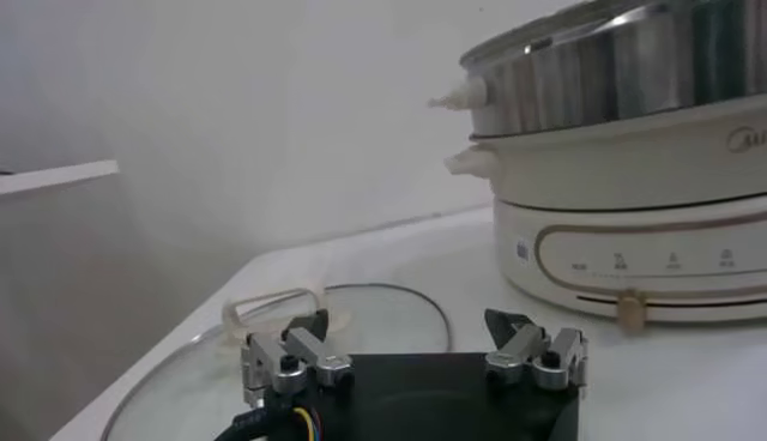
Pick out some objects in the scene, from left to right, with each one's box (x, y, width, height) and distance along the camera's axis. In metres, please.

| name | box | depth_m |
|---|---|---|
| white shelf | [0, 161, 119, 36] | 0.413 |
| glass pot lid | [102, 284, 350, 157] | 0.334 |
| metal steamer pot | [431, 0, 336, 211] | 0.242 |
| white electric hot pot | [433, 0, 334, 326] | 0.242 |

